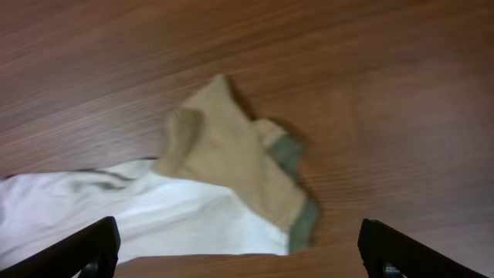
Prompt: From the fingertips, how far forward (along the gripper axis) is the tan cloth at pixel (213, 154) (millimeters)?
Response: Approximately 122 mm

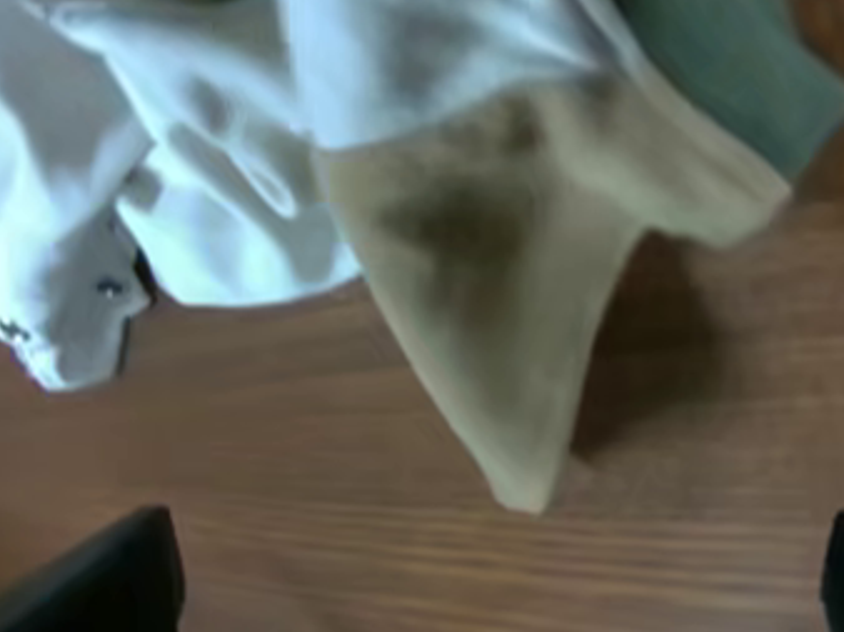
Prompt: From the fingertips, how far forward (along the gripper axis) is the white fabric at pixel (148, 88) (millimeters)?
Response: Approximately 70 mm

